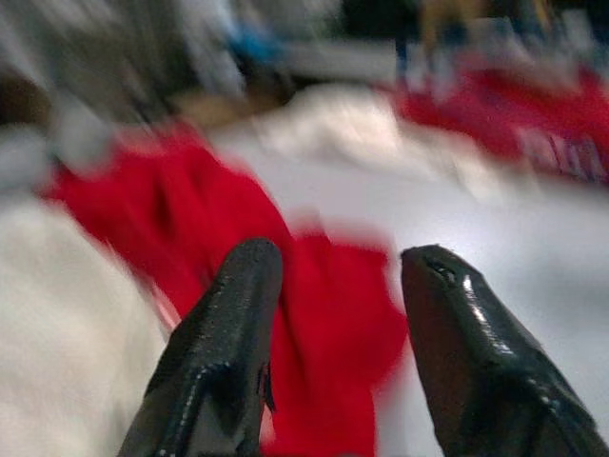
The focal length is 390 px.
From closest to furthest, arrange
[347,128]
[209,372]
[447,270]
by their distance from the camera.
[209,372]
[447,270]
[347,128]

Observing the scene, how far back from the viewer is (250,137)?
67.5 centimetres

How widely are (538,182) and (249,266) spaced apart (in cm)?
50.6

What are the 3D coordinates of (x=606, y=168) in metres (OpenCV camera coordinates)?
(0.359, -0.073, 0.451)

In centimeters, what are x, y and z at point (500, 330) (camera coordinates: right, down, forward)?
(3.3, 1.7, 6.4)

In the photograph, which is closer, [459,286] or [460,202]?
[459,286]

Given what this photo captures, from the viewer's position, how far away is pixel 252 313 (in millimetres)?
66

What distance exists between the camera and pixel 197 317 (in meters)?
0.066

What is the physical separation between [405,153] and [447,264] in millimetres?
511

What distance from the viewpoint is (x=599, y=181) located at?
0.455 m

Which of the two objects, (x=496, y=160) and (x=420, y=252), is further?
(x=496, y=160)

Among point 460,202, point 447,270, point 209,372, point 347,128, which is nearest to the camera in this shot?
point 209,372

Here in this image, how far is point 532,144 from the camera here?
1.674 feet

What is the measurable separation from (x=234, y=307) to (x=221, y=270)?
0.048 ft

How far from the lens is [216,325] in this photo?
0.208 feet

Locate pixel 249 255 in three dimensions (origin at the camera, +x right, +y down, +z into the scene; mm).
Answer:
(-12, 6, 84)

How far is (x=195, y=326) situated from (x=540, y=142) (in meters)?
0.572

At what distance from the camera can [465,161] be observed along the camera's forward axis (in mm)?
530

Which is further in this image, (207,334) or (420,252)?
(420,252)

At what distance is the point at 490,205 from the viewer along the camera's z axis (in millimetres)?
447

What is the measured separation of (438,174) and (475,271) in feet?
1.536

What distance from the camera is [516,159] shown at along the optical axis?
0.508 m
